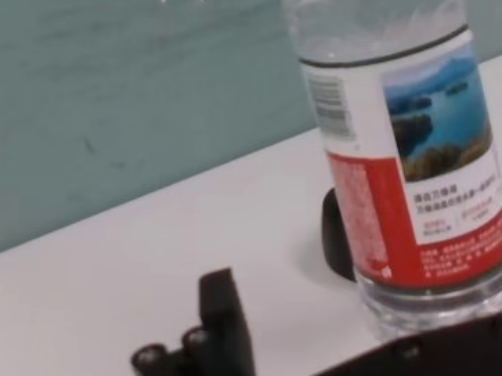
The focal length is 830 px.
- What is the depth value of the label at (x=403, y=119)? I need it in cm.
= 28.7
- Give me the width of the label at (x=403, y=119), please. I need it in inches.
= 2.3
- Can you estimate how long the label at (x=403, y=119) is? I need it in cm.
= 8.7
